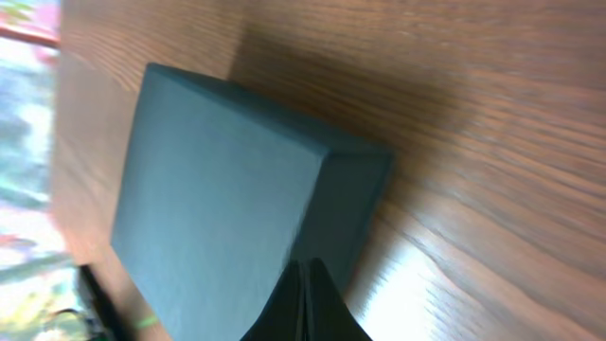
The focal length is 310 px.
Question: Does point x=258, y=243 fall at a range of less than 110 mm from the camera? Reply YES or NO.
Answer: NO

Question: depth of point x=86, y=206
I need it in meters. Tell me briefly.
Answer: The estimated depth of point x=86, y=206 from the camera is 0.634 m.

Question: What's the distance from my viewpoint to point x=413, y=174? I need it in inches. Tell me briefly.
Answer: From the viewpoint of this photo, point x=413, y=174 is 7.8 in away.

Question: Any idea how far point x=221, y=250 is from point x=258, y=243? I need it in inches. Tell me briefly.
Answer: Point x=221, y=250 and point x=258, y=243 are 1.3 in apart.

